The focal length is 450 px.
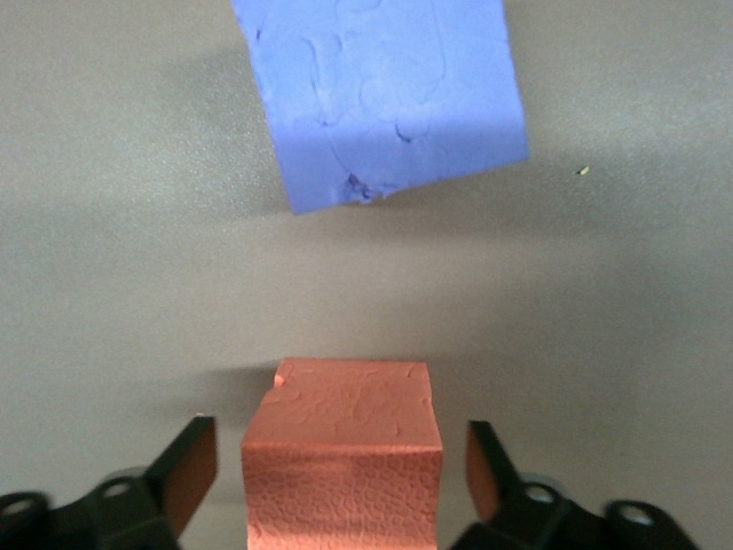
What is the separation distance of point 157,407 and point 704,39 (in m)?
0.254

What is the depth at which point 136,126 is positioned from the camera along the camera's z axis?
0.537 feet

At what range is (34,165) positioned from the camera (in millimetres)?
167

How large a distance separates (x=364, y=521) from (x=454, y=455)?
0.076 meters

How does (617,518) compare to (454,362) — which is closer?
(617,518)

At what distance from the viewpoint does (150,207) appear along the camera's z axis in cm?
17.0

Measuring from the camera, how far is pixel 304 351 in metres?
0.183

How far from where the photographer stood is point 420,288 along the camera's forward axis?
0.579 ft

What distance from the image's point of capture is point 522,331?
7.09 inches

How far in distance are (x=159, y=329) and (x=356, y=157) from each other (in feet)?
0.394

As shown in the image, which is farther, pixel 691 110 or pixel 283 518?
pixel 691 110

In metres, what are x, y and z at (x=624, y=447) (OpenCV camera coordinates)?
(0.110, 0.073, 0.191)

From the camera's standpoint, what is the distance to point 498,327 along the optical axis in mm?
180

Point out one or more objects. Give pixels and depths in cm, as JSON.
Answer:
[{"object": "orange block", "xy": [341, 413], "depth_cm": 14.0}, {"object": "purple-blue cube", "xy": [384, 97], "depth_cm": 10.8}]

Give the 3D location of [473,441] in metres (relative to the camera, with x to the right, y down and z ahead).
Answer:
(0.033, 0.052, 0.141)

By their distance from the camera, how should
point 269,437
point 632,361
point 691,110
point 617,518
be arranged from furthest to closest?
point 632,361 → point 691,110 → point 269,437 → point 617,518

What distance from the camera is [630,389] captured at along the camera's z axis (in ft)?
0.607

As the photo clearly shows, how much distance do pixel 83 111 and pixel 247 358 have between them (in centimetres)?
11.2
